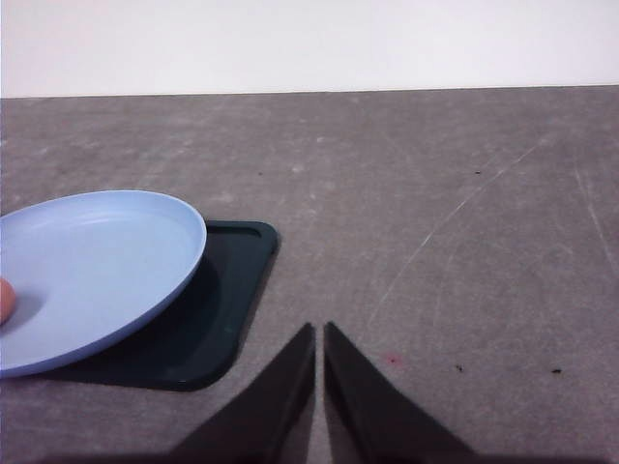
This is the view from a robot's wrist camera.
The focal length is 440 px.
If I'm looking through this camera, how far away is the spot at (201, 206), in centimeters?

41.5

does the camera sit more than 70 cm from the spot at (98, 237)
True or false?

False

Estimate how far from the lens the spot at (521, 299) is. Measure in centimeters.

29.2

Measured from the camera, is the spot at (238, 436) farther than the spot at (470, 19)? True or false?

False

